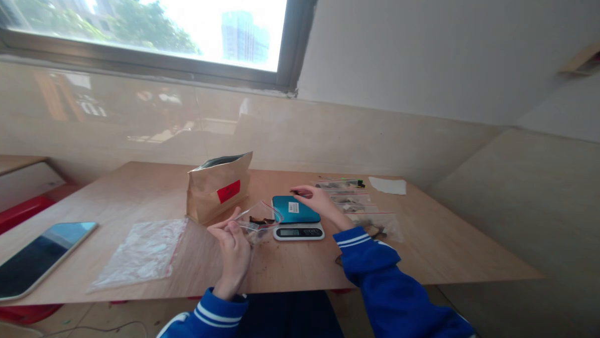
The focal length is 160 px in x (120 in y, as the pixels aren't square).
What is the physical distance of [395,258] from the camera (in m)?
0.27

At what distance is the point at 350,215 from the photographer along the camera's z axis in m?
0.47

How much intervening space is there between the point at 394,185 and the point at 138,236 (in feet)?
2.89

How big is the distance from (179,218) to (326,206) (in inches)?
15.09

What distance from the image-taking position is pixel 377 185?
72.6 centimetres

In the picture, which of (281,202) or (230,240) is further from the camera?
(281,202)

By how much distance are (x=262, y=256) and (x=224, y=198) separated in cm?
19.5

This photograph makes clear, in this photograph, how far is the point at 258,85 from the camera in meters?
0.49

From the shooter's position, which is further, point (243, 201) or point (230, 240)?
point (243, 201)

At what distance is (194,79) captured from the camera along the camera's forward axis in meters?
0.44

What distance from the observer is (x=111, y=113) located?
1205 millimetres

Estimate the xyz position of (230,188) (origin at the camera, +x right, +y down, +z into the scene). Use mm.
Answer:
(-168, 64, 368)

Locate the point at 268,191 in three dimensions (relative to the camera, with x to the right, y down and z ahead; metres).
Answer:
(-0.114, 0.109, 0.569)

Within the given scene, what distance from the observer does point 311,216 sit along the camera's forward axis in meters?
0.45

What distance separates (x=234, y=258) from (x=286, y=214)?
0.688 feet

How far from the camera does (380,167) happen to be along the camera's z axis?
0.79m

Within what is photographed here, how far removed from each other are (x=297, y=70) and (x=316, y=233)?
617 mm

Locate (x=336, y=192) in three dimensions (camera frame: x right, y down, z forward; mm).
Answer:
(126, 111, 575)

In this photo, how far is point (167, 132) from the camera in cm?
205.4

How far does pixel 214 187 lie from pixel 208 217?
0.471 feet
